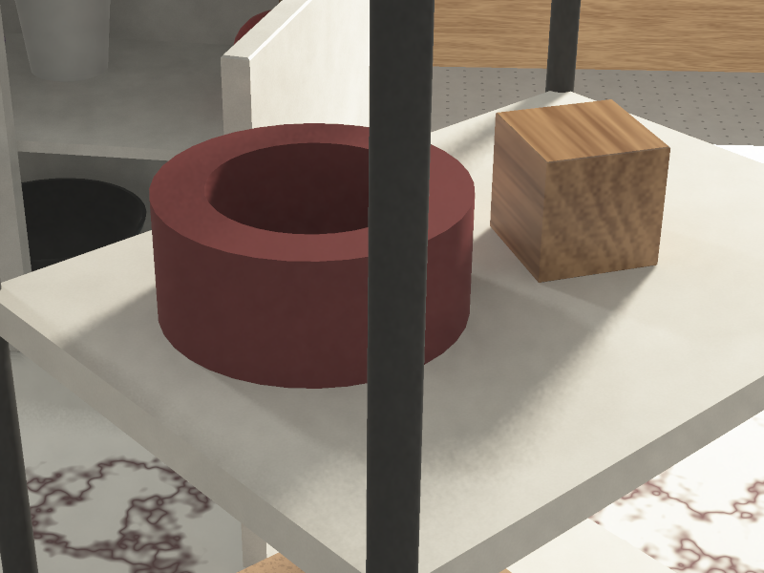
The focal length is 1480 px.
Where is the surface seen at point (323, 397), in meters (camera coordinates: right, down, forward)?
(-0.019, 0.037, 0.489)

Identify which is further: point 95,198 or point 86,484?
point 95,198

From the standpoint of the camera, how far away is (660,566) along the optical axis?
79.2 centimetres

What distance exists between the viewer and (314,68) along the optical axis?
761 millimetres

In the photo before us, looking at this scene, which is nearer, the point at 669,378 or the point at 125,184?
the point at 669,378

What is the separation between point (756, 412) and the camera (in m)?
0.51

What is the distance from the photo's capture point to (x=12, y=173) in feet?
3.08

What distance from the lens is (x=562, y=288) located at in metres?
0.56

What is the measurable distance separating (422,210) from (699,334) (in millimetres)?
215

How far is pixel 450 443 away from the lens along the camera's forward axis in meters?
0.47

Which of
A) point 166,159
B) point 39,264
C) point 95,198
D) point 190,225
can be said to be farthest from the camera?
point 95,198

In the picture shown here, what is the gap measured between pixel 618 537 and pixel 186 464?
0.40 metres

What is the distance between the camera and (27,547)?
60.4cm

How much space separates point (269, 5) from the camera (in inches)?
42.68

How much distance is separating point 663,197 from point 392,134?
251 mm

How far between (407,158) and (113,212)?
2.747 ft

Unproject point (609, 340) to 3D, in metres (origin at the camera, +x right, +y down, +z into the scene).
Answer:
(0.081, 0.019, 0.523)

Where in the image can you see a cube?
(578, 189)
